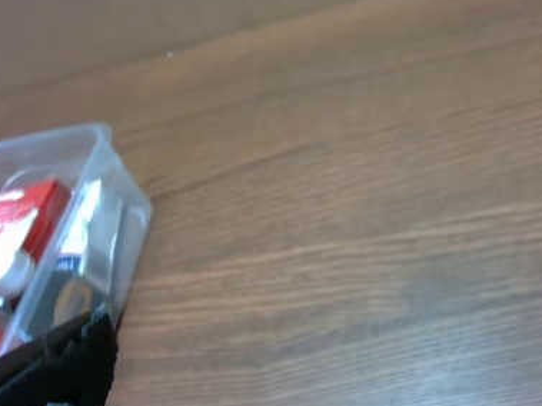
jaw tips to the container at pixel (67, 155) forward along the tool axis - 30.0 cm
gripper lateral delta to the container at pixel (67, 155) - 23.1 cm to the left
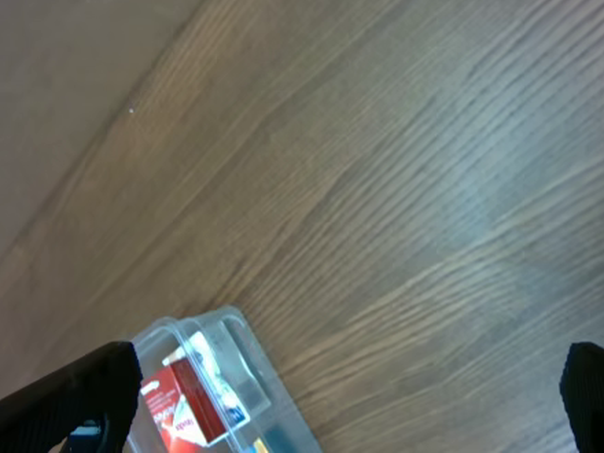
jaw tips to the container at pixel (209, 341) forward along the tool axis - 26.3 cm
gripper lateral delta to the container - 13.3 cm to the left
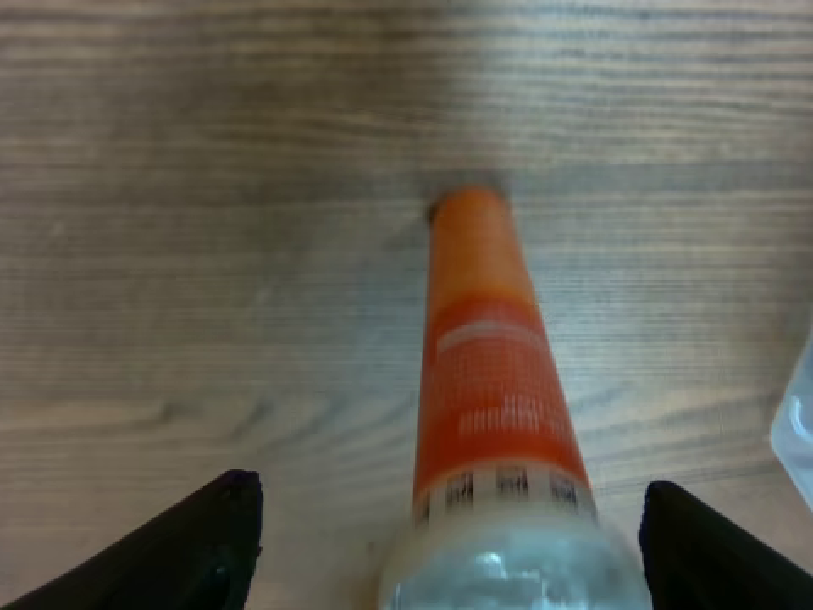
gripper lateral delta to the orange tube - 0.8 cm to the right
